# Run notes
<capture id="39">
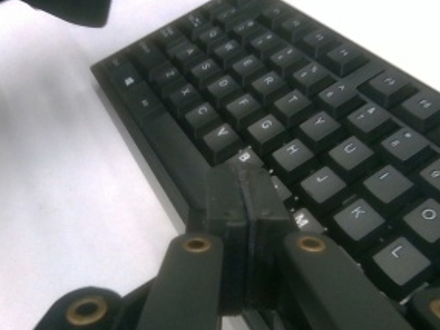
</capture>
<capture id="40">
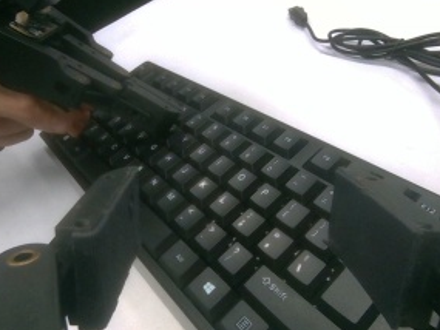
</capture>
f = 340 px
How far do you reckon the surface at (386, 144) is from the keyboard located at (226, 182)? 4.4 inches.
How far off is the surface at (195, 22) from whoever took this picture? 16.8 inches.
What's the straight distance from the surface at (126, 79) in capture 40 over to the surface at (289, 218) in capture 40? 5.6 inches.
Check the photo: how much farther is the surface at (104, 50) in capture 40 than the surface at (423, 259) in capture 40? 6.8 inches.
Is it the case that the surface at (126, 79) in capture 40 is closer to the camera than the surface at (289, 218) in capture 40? No.
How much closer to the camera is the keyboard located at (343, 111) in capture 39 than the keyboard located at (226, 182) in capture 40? 1.9 inches.
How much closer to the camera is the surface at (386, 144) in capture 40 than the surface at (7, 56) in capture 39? 1.6 inches.
